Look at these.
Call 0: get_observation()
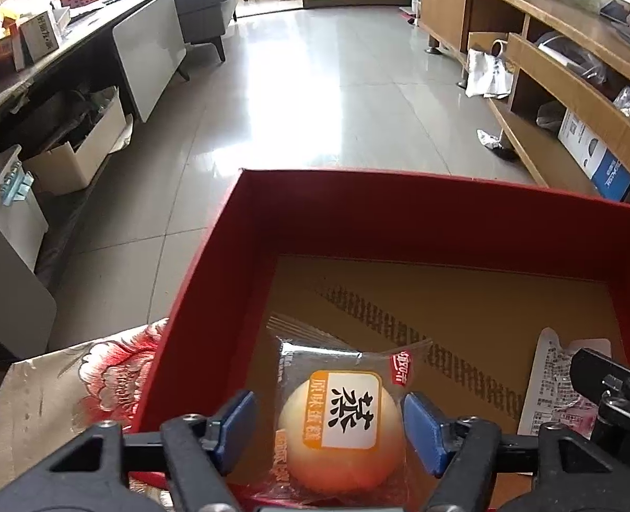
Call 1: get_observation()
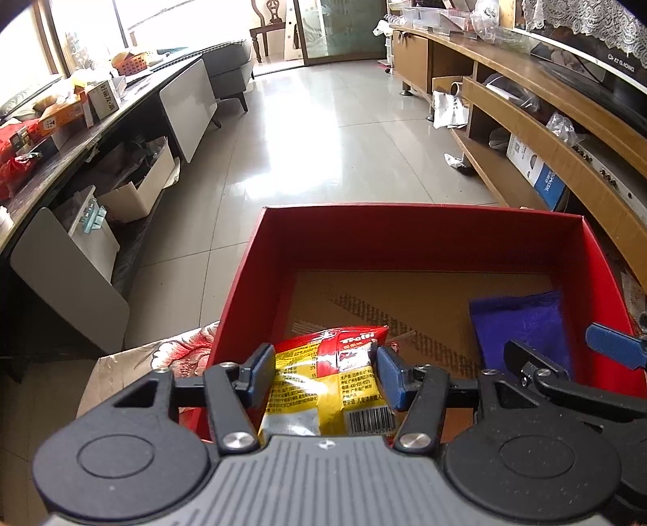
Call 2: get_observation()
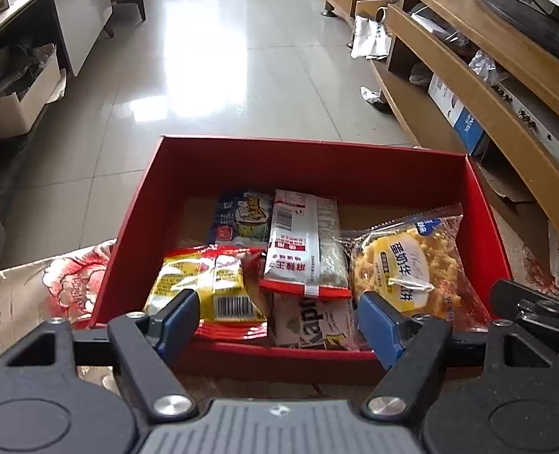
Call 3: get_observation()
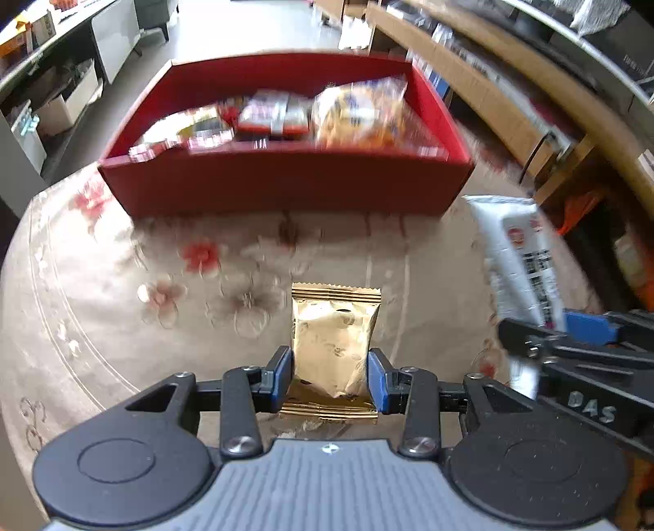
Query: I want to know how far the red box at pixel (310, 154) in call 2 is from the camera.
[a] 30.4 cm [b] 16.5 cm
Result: [a] 30.4 cm
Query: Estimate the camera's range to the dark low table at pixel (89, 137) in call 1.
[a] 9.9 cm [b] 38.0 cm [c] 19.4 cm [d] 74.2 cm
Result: [b] 38.0 cm
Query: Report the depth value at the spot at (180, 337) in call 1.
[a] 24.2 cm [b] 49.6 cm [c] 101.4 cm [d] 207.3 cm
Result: [a] 24.2 cm
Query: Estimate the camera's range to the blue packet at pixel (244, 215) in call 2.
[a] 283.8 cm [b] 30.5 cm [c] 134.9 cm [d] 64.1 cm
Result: [b] 30.5 cm
